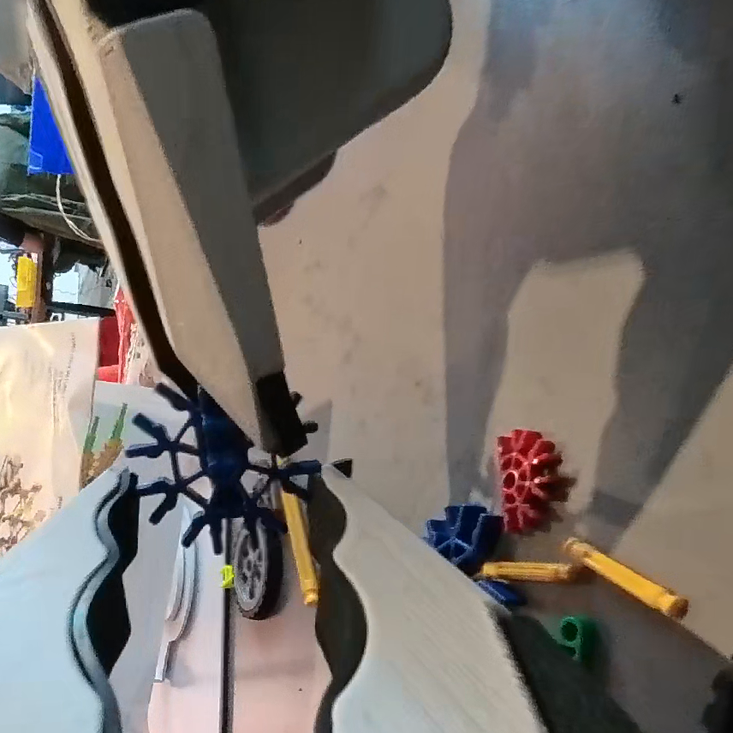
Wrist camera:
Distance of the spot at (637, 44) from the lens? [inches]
6.5
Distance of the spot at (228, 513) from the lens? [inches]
5.1
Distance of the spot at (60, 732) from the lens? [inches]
2.5
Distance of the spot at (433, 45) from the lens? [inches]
5.2
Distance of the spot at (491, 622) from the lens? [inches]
3.6
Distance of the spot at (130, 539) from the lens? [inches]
4.6
